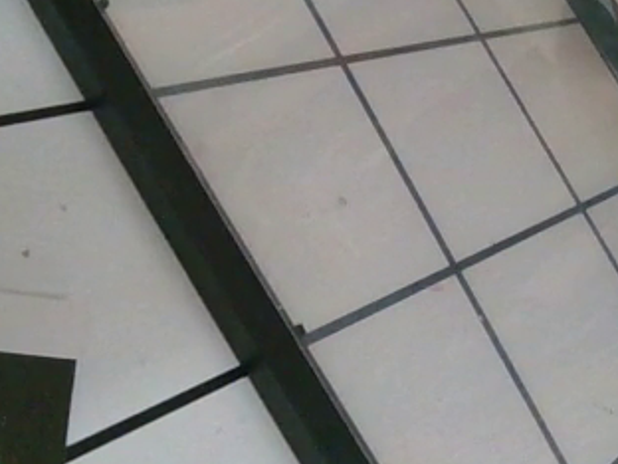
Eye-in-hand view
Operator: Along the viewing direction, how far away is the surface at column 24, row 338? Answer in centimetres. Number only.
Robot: 21.6
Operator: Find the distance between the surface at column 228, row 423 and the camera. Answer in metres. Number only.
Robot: 0.238
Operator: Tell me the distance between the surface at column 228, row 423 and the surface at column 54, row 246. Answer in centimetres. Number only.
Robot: 7.3
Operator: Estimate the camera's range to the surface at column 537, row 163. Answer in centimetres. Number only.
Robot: 37.2
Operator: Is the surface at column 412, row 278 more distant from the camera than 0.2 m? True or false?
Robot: true
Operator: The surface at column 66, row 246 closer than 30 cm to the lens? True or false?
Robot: true
